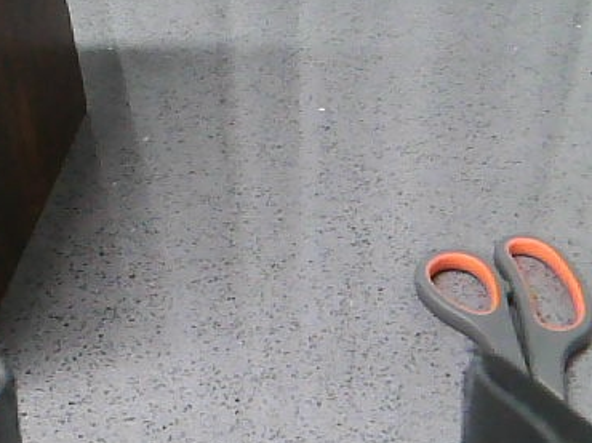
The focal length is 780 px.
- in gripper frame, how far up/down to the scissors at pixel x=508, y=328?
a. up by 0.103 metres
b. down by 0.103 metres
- b.
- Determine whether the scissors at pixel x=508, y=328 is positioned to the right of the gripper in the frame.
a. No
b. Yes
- b.
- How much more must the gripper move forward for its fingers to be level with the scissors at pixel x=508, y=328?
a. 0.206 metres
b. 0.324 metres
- a.
